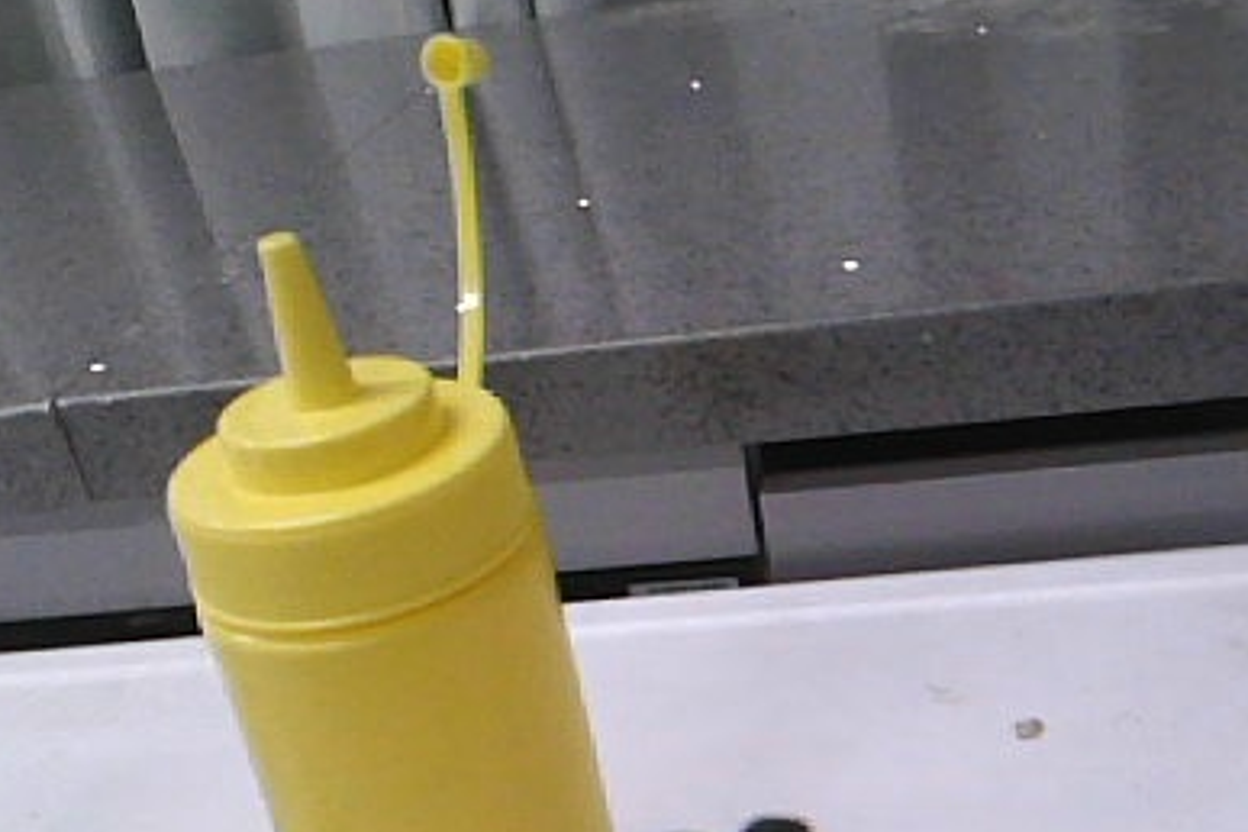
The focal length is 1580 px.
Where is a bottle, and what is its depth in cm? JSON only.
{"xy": [356, 511], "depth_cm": 25.8}
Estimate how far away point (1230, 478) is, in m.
0.519
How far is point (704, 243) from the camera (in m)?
0.575
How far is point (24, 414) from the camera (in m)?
0.526
